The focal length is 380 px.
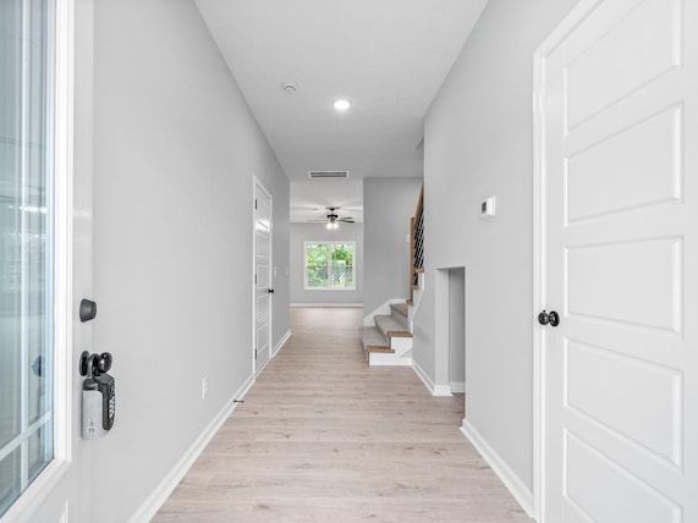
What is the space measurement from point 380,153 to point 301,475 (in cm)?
399

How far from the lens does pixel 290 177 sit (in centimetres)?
623

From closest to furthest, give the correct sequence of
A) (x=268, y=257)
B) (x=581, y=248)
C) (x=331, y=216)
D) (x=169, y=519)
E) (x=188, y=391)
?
(x=581, y=248), (x=169, y=519), (x=188, y=391), (x=268, y=257), (x=331, y=216)

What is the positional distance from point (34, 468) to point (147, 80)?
4.99ft

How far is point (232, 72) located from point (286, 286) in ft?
12.0

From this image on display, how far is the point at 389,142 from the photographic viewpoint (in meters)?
4.54

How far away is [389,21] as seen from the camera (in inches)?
93.0

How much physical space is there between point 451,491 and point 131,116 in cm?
226

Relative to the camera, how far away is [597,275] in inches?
50.8

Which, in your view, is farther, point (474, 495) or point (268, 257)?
point (268, 257)

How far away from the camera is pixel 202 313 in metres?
2.37

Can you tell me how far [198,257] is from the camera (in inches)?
91.0

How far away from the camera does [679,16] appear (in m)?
0.99

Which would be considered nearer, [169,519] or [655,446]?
[655,446]

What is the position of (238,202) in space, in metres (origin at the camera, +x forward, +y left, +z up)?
(3.21, 0.94, 0.50)

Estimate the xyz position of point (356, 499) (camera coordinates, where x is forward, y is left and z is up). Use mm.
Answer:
(1817, -35, -1149)

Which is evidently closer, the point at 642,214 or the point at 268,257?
the point at 642,214

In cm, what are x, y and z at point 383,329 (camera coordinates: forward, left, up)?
(503, -46, -91)

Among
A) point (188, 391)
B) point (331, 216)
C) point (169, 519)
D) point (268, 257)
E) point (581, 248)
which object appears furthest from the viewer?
point (331, 216)

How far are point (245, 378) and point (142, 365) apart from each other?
1884 millimetres

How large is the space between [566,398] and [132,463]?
1780 mm

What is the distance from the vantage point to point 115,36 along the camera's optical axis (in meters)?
1.43

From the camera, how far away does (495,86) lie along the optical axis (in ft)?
6.91
